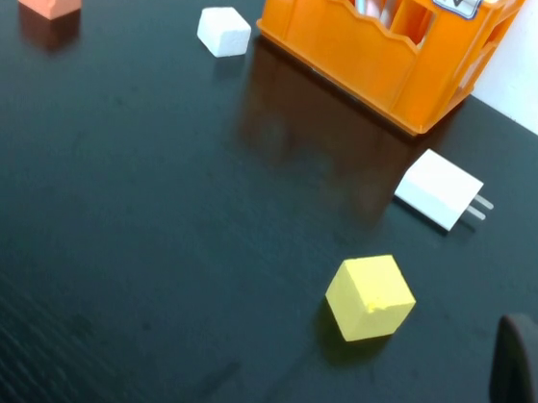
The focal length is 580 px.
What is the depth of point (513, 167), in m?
0.54
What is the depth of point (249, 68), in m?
0.53
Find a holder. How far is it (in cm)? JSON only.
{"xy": [404, 48], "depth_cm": 48.9}
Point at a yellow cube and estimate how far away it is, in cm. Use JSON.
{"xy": [370, 296], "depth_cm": 33.2}
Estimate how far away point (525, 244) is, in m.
0.46
